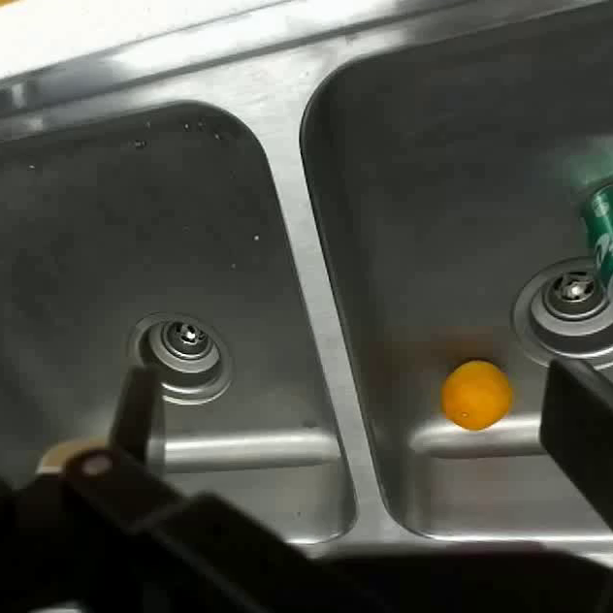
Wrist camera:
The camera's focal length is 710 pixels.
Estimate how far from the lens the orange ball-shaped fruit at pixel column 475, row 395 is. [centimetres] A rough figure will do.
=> 61cm
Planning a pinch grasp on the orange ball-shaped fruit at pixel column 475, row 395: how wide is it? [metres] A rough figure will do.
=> 0.06m
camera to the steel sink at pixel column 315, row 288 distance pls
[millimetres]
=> 497mm
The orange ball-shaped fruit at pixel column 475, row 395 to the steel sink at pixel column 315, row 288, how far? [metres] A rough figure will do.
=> 0.21m
